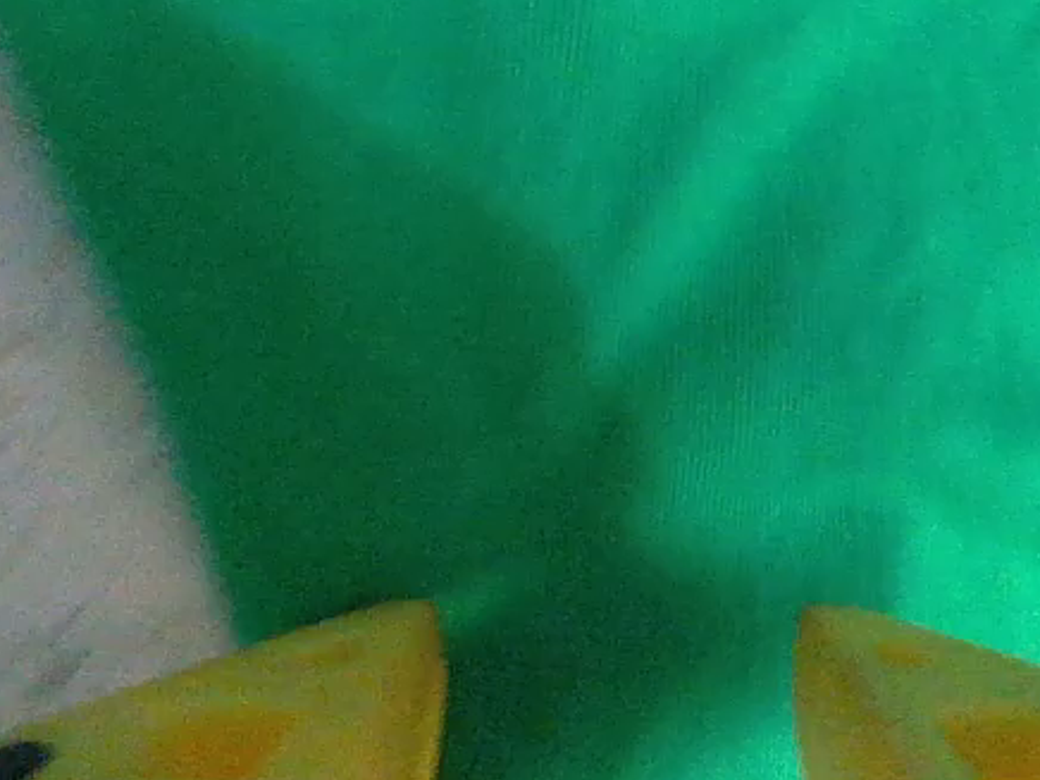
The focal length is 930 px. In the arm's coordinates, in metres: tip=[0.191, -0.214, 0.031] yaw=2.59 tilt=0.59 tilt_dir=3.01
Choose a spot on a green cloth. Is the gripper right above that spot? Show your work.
Green cloth: at (673, 194)
Where the gripper would land: (556, 597)
Gap right in the picture ≈ 0.015 m
Gap up in the picture ≈ 0.043 m
Picture right, in the arm's axes = (cos(yaw), sin(yaw)) = (cos(2.59), sin(2.59)) = (-0.852, 0.524)
Picture up, in the arm's axes = (-sin(yaw), cos(yaw)) = (-0.524, -0.852)
Move = gap right × picture right + gap up × picture up = 0.015 × (-0.852, 0.524) + 0.043 × (-0.524, -0.852) = (-0.035, -0.029) m
Goal = tip + move = (0.191, -0.214) + (-0.035, -0.029) = (0.156, -0.243) m
Length of the move = √((-0.035)² + (-0.029)²) = 0.045 m
Lined up (within 0.02 m)? 0.045 ≥ 0.02, so no
